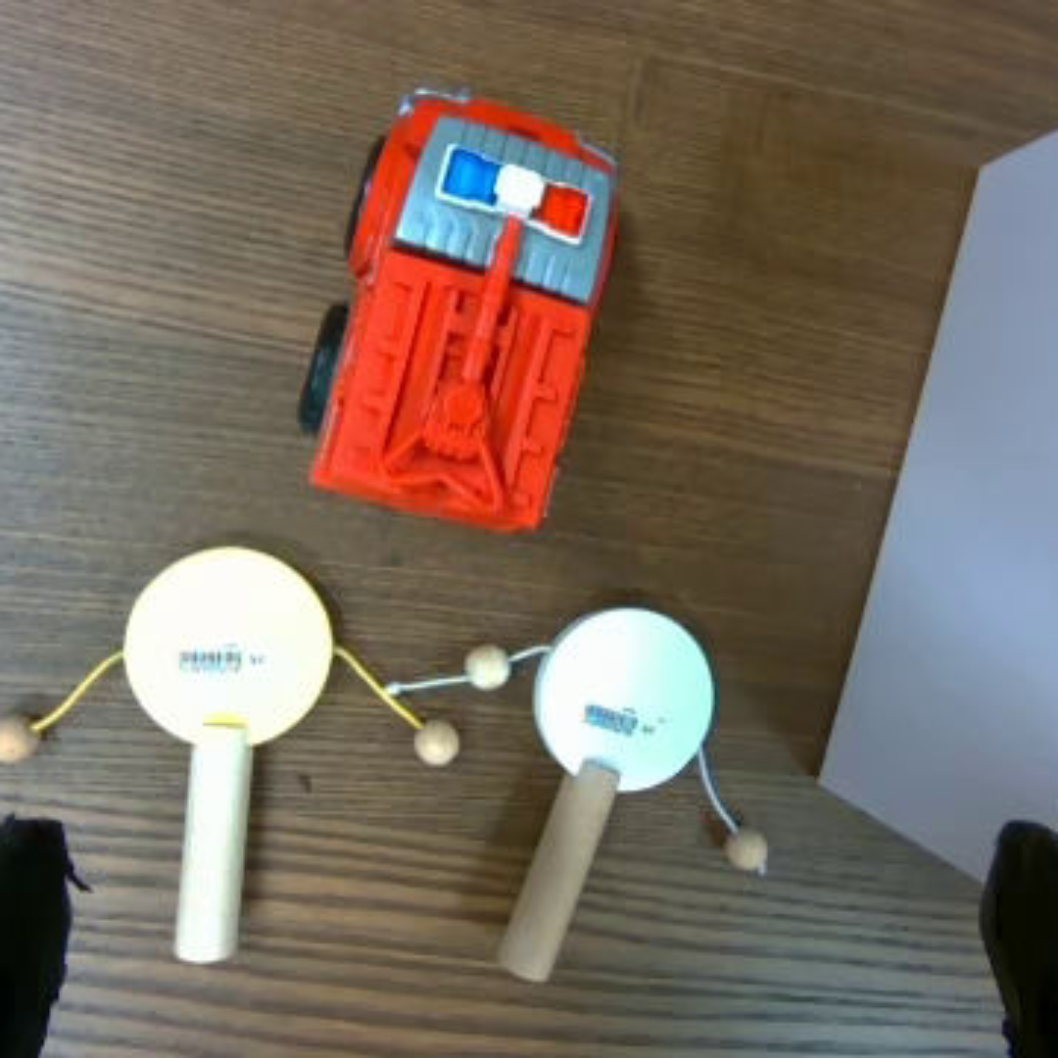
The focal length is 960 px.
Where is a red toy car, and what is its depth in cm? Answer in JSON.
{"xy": [445, 380], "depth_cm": 18.6}
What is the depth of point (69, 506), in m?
0.237
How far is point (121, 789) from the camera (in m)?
0.243
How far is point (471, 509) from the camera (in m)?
0.191
